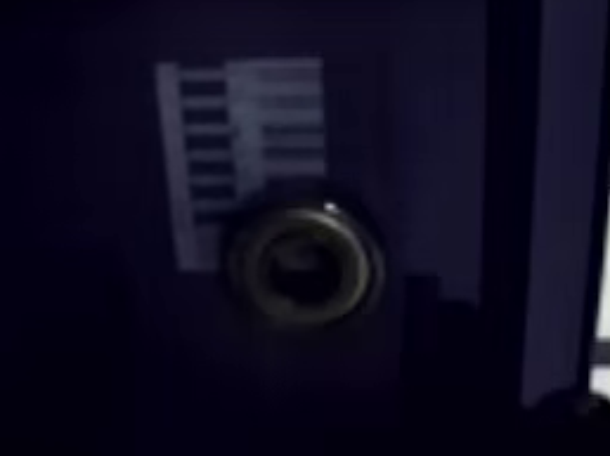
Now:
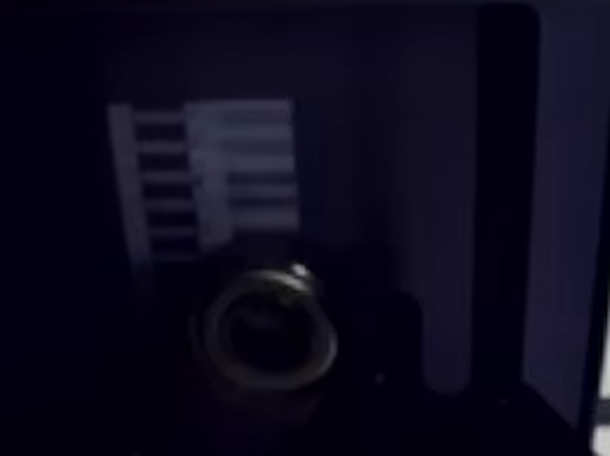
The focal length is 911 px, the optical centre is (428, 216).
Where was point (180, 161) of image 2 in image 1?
[220, 115]
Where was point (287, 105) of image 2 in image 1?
[317, 62]
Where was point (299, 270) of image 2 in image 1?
[332, 209]
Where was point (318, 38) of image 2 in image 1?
[346, 4]
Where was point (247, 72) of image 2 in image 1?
[282, 34]
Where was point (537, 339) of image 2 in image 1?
[542, 271]
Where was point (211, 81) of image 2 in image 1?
[250, 42]
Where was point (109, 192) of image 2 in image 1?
[154, 144]
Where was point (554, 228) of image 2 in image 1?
[556, 168]
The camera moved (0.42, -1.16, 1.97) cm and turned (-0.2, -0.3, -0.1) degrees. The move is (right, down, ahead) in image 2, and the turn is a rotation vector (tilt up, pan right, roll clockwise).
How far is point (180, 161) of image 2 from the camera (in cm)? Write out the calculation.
In image 1: (220, 115)
Lens distortion: too large to triangulate
Depth by eye ~ 16.9 cm
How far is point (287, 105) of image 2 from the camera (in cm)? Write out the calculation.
In image 1: (317, 62)
Lens distortion: small
Without the rotation = (317, 62) rotated by (0.2, 0.3, 0.1) degrees = (322, 59)
Disparity in y = 59 - 105 = -46 px
Pixels from centre = 59 - 216 = -157 px
Depth = (focal length * move down - pixels from centre * move ahead) / disparity = (911 * (-1.16) - (-157) * 1.97) / (-46) = (-1056.76 - (-309.29)) / (-46) = -747.47 / (-46) = 16.2 cm
